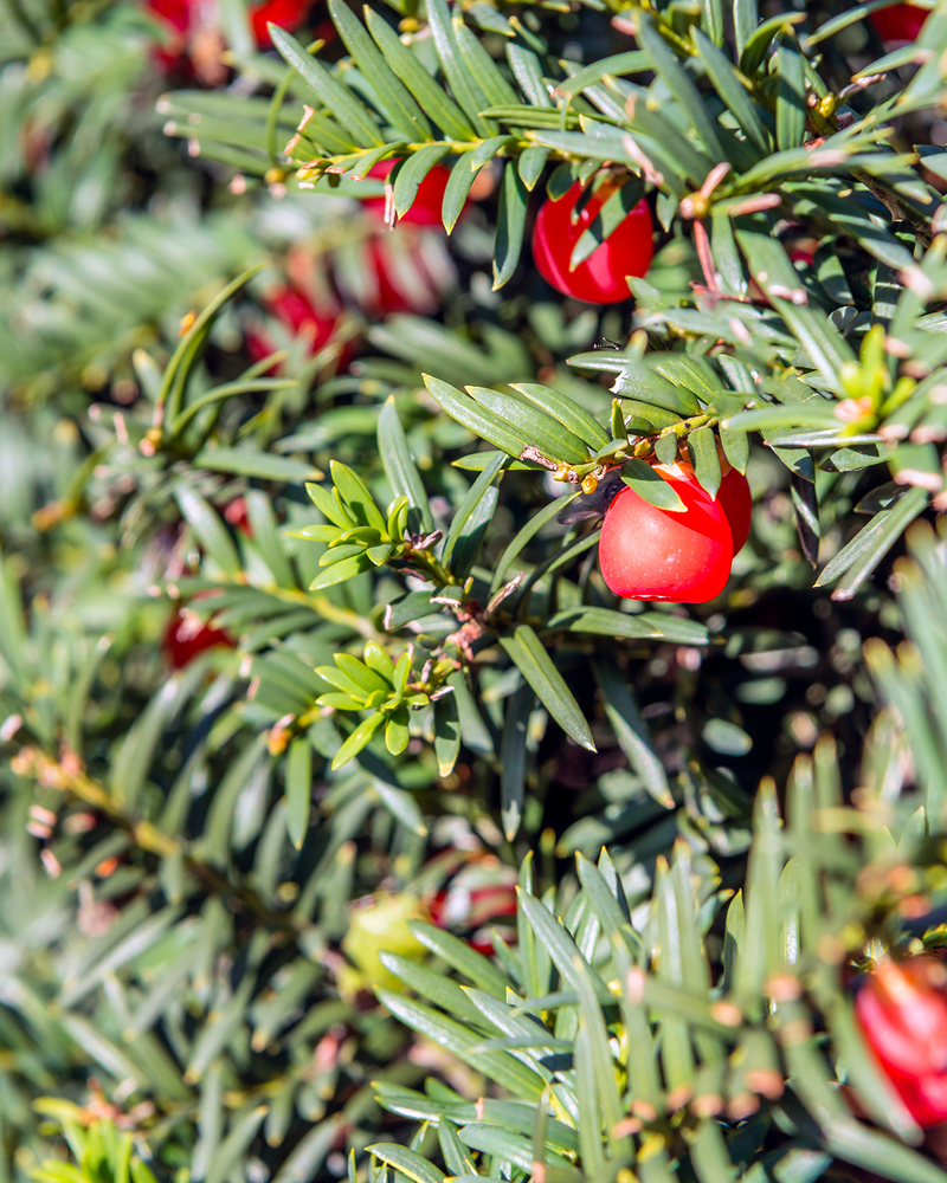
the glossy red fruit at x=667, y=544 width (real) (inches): 0.4
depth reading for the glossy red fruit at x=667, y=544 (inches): 3.5
